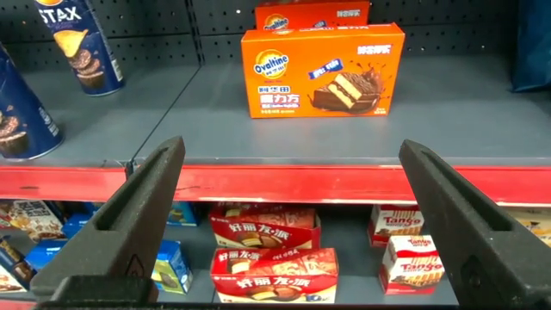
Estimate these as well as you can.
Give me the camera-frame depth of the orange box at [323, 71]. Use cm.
32.8 cm

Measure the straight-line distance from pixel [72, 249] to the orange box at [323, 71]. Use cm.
30.5 cm

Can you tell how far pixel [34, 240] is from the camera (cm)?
73.5 cm

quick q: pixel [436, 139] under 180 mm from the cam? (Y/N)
N

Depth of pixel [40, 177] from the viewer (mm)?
337 mm

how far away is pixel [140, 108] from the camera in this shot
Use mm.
428 mm

